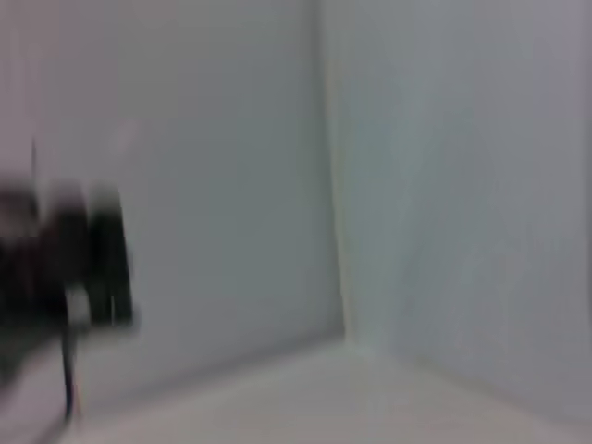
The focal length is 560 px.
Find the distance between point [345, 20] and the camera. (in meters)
Looks like 0.669 m.
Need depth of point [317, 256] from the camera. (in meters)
Roughly 0.743 m.
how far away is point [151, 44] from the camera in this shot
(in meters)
I'd say 0.620 m.
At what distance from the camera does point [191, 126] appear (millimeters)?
That's 651 mm.
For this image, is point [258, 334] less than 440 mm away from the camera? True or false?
False
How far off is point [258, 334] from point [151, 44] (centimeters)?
My estimate is 37.2 cm.
